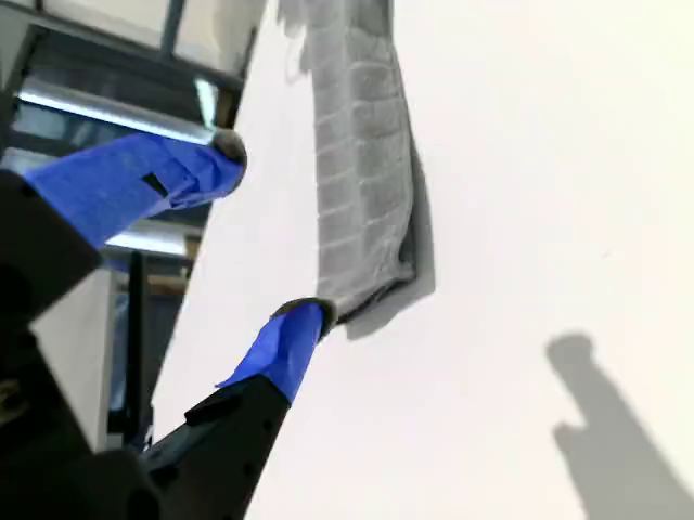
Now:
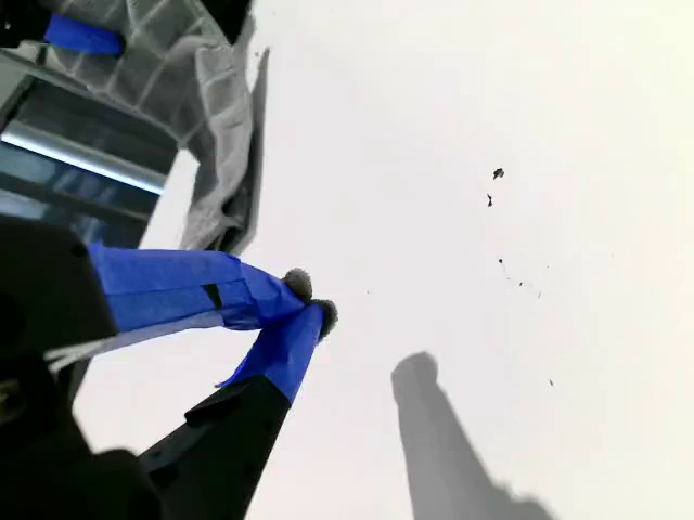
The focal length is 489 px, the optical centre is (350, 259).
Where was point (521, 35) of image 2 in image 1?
out of view
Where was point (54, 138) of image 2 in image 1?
[61, 89]
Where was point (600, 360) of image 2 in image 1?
out of view
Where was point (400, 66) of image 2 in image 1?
out of view
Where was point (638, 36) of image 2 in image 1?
out of view
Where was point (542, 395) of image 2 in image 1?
out of view
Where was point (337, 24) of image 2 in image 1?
out of view
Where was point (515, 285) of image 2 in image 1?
out of view
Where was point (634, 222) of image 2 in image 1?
out of view
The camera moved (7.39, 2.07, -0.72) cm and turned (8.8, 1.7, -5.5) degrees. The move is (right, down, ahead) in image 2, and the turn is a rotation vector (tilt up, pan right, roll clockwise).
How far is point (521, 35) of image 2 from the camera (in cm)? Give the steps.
Match in image 1: out of view, so can't triangulate
Depth by eye ≈ 15.7 cm
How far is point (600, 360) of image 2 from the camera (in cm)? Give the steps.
Match in image 1: out of view, so can't triangulate
Depth by eye ≈ 10.7 cm
